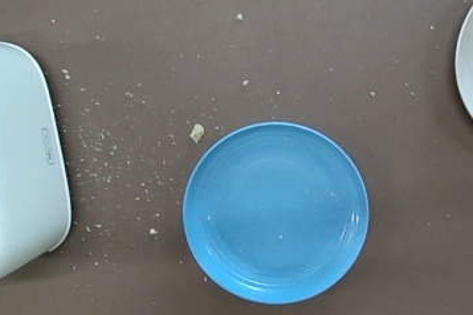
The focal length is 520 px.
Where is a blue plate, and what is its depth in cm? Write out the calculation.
Pixel: (277, 208)
Endpoints: (183, 212), (367, 212)
Apparent size = 367 - 183 = 184 px
Physical size ~ 19.8 cm
Depth = focal length * physical size / apparent size = 520 * 19.8 / 184 = 56.0 cm
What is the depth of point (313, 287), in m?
0.562
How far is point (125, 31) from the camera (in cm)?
54.9
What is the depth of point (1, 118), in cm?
44.5
